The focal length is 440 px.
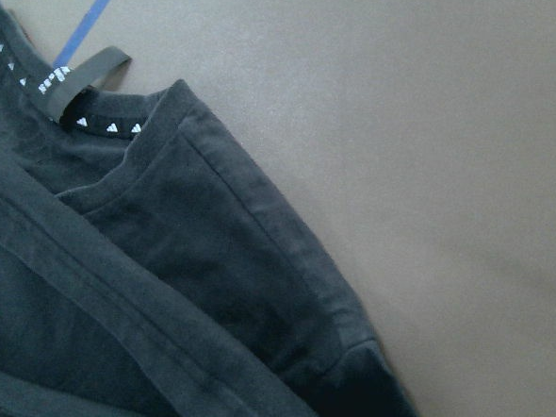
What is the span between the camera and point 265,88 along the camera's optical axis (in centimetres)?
21.1

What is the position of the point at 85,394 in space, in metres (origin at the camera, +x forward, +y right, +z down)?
(0.195, -0.086, 0.084)

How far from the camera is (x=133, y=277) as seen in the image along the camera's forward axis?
192mm

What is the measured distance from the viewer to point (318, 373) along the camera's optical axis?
0.166m

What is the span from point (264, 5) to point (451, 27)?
9.3cm

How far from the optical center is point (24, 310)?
21.6 centimetres

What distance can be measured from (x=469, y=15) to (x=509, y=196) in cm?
8.1

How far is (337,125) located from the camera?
0.637 ft

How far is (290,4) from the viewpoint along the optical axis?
0.714 ft

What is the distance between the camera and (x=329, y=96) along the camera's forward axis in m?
0.199

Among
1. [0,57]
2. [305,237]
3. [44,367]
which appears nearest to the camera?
[305,237]

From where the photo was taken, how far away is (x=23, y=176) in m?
0.228

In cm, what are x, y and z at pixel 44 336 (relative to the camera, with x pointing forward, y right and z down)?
(20.8, -11.2, 6.1)

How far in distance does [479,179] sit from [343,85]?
72 mm

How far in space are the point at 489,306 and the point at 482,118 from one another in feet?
0.241

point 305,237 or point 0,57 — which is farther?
point 0,57

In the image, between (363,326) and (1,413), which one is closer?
(363,326)

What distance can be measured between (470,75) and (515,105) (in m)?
0.022

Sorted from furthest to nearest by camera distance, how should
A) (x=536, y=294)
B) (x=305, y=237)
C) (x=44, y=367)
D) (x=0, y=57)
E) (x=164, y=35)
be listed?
(x=0, y=57) → (x=164, y=35) → (x=44, y=367) → (x=305, y=237) → (x=536, y=294)

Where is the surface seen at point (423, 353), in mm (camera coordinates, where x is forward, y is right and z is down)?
(161, 54, 54)

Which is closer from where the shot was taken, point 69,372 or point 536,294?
point 536,294

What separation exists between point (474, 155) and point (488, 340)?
0.070 m

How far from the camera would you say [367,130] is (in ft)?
0.619
